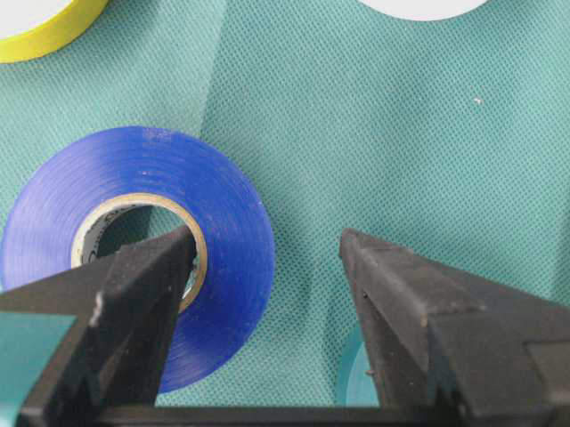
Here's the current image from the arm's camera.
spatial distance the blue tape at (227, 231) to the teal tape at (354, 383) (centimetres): 5.6
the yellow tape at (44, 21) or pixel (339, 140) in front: yellow tape at (44, 21)
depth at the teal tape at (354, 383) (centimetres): 16.3
